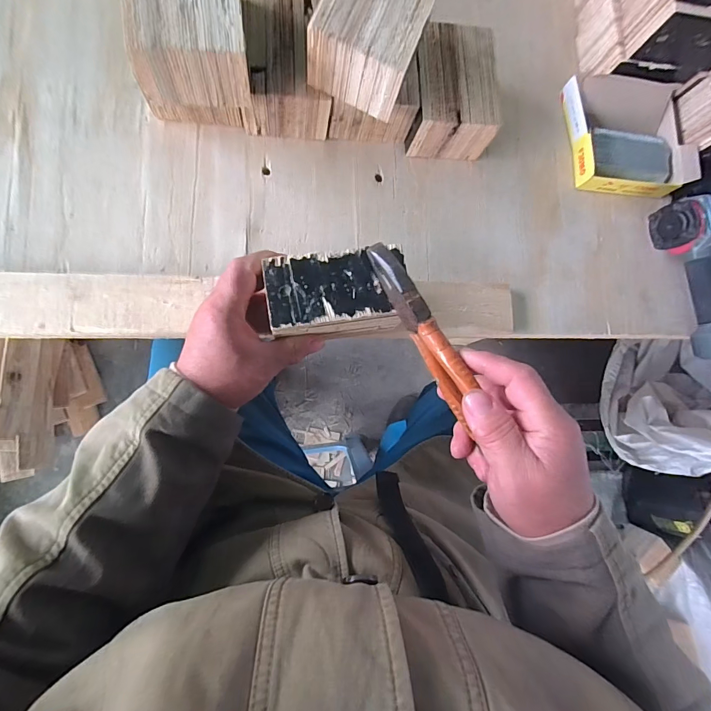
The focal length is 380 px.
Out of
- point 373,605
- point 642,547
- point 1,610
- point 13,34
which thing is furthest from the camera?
point 642,547

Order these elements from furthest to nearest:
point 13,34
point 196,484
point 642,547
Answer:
point 642,547 > point 13,34 > point 196,484

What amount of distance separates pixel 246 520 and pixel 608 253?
1.764ft

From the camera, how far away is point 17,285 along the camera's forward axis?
0.36 m

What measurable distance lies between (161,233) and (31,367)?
67.8cm

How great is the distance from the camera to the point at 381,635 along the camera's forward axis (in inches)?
6.88

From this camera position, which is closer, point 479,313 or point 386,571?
point 386,571

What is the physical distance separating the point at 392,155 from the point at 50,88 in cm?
37.6

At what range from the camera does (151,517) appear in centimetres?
27.7

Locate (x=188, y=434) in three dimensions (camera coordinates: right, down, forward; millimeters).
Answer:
(-129, 61, 293)

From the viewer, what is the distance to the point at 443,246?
1.492 feet

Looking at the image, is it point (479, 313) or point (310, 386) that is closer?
point (479, 313)

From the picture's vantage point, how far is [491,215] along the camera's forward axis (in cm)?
46.8

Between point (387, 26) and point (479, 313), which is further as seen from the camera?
point (479, 313)

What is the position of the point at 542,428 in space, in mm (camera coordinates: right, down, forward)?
(122, 48, 247)

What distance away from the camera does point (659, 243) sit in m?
0.48

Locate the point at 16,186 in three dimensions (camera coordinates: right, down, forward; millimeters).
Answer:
(-348, -174, 389)

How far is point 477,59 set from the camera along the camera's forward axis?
41.9 cm

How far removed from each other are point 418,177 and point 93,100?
1.206 feet

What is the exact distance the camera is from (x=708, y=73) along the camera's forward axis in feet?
1.54

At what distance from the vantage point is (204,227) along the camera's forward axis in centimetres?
41.1

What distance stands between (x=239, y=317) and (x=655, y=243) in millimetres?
522

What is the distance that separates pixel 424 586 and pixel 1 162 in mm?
581
